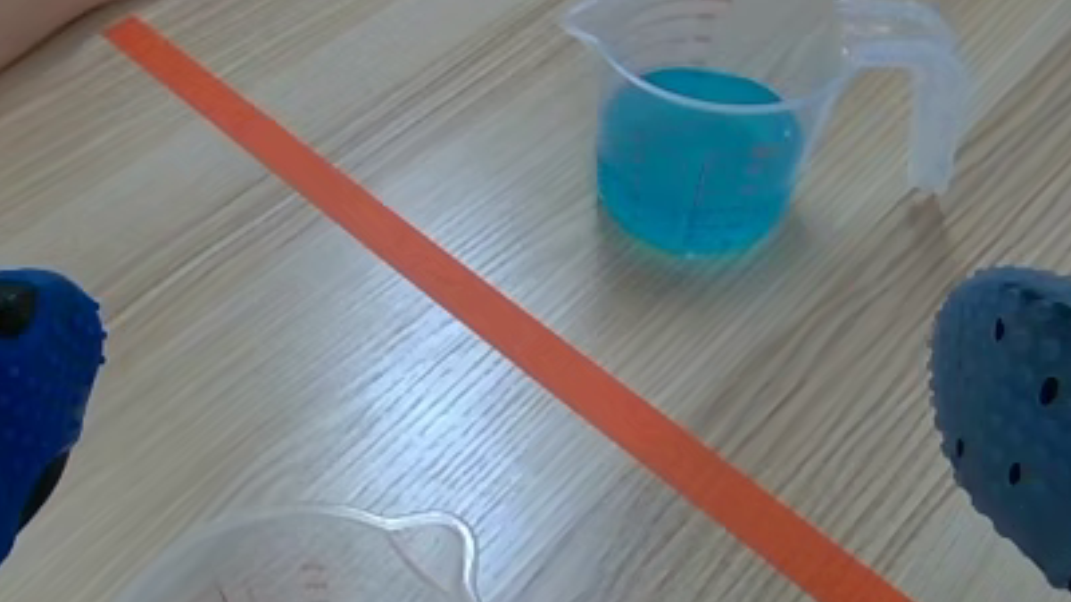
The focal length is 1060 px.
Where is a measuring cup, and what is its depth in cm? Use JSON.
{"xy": [732, 46], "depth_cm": 41.4}
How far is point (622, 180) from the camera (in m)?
0.385
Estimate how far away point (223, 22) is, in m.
0.511
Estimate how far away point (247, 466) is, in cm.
35.5
